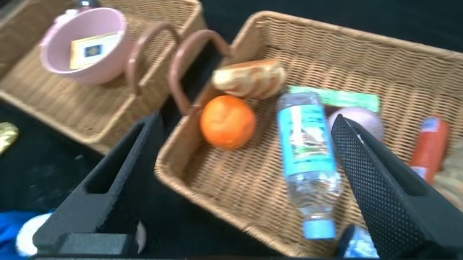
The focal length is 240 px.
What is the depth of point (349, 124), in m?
0.109
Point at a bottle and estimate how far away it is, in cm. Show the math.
Position in the image: (312, 176)
Endpoints: (292, 93), (327, 238)
Size in pixels = sqrt((327 - 292)^2 + (238 - 93)^2) = 149 px
True size: about 17.3 cm
Distance = focal length * true size / size in pixels = 240 * 17.3 / 149 = 27.9 cm
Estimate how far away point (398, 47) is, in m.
0.310
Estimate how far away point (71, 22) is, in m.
0.424
